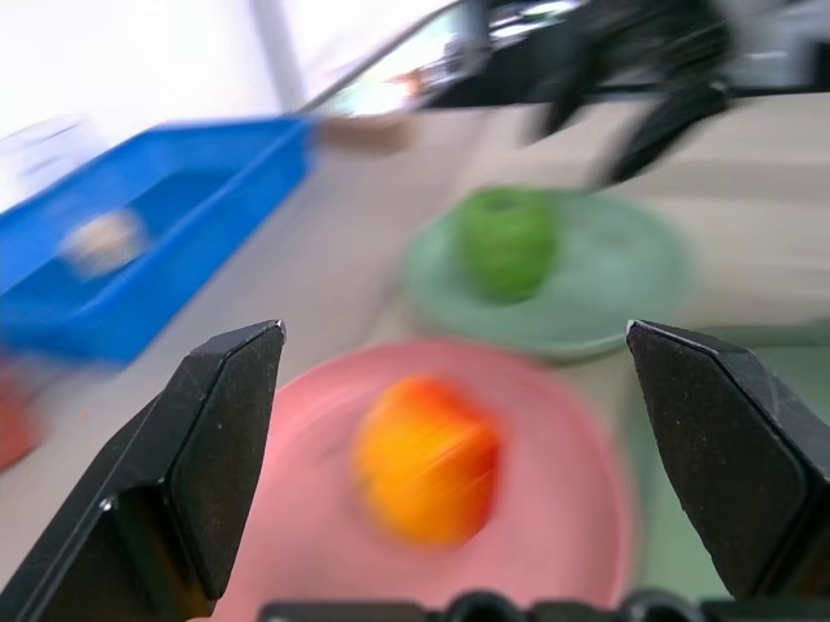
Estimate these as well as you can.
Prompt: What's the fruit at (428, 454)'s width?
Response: 6.3 cm

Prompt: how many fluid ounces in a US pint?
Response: 16 fluid ounces

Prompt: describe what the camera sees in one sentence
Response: A blurry wrist view between two black gripper fingers shows an orange-and-red fruit-like object on a pink plate, with a green one on a green plate behind it, a blue bin to the left and another dark gripper at the top.

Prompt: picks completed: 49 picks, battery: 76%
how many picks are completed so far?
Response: 49 picks

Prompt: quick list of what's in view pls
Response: plates, fruit-like objects, blue bin, black grippers

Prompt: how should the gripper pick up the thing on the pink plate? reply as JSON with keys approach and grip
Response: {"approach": "center the open fingers around it and stay clear of the plate rim", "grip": "close gently on opposite sides, then lift slowly"}

